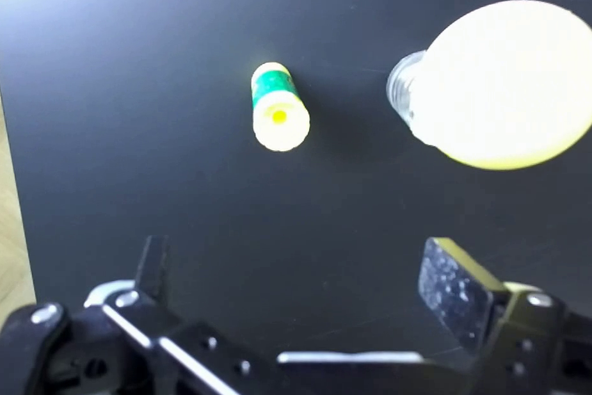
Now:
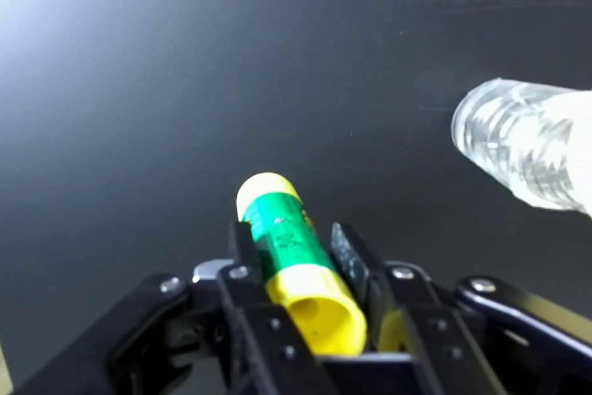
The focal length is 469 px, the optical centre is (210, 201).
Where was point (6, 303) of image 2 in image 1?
[31, 199]
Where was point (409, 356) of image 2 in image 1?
on the gripper
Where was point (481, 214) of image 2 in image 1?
[408, 159]
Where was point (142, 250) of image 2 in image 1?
[141, 165]
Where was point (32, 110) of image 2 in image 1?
[66, 44]
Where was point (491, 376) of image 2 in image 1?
on the gripper
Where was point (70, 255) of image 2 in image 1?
[85, 164]
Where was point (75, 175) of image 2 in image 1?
[94, 99]
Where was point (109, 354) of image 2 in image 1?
on the gripper
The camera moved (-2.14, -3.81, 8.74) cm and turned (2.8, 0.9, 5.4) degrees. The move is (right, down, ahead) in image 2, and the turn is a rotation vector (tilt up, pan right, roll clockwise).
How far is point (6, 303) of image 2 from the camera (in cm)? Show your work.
Same point in image 1: (31, 199)
Lens distortion: small
With the camera's turn undone = (31, 199) rotated by (-2.8, -0.9, -5.4) degrees = (24, 239)
Shift in y = 239 − 303 = -64 px
Pixels from centre = 239 − 201 = 38 px
Depth = (focal length × move down − pixels from centre × move ahead) / shift = (469 × (-3.81) − 38 × 8.74) / (-64) = (-1786.89 − 332.12) / (-64) = -2119.01 / (-64) = 33.1 cm
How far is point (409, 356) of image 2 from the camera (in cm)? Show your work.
Same point in image 1: it moves with the camera, so can't triangulate
Estimated depth ≈ 9.6 cm
